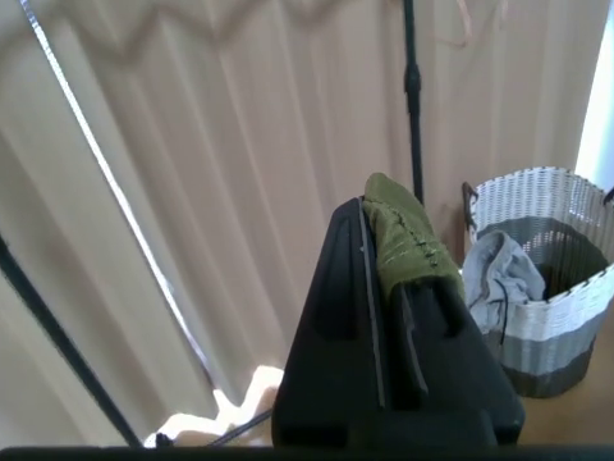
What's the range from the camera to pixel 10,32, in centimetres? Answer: 66.4 cm.
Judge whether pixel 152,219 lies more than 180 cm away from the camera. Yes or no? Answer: No.
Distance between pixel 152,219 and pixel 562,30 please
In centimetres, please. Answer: 117.4 cm.
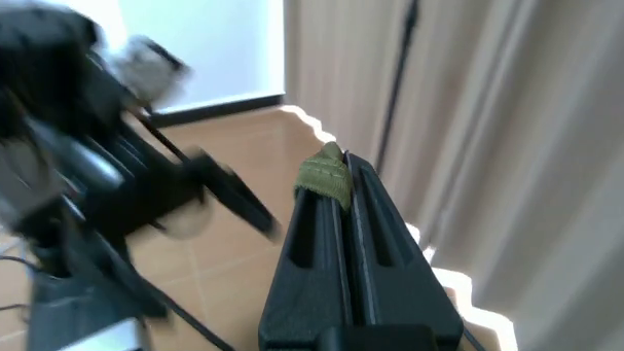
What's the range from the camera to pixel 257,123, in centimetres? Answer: 193.3 cm.
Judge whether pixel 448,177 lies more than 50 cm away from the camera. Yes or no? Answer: Yes.
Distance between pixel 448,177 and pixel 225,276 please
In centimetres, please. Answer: 81.5 cm.
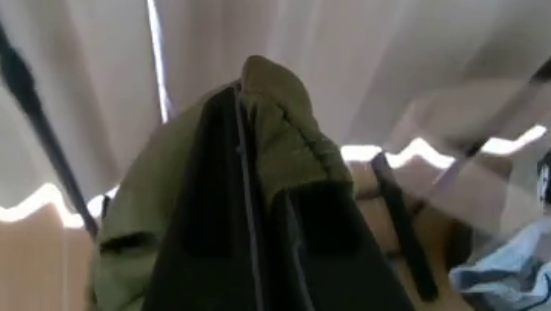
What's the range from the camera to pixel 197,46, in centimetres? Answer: 87.0 cm.
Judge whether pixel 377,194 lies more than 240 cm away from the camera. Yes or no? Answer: No.
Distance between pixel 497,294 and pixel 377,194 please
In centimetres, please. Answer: 50.7 cm.
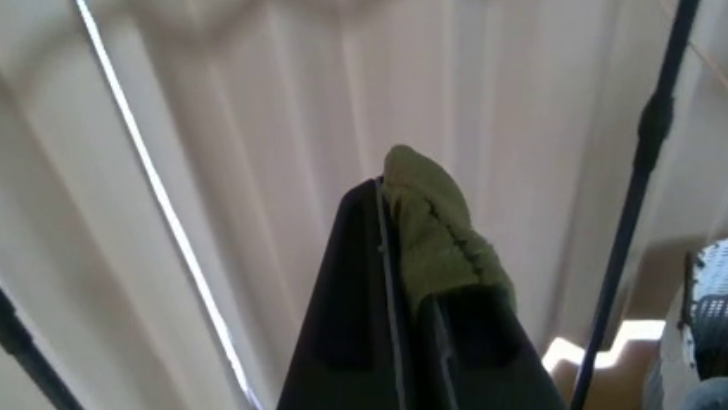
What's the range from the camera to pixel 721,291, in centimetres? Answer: 103.1 cm.
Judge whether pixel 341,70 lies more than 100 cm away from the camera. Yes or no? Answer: No.
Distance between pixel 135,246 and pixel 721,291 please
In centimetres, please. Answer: 102.0 cm.
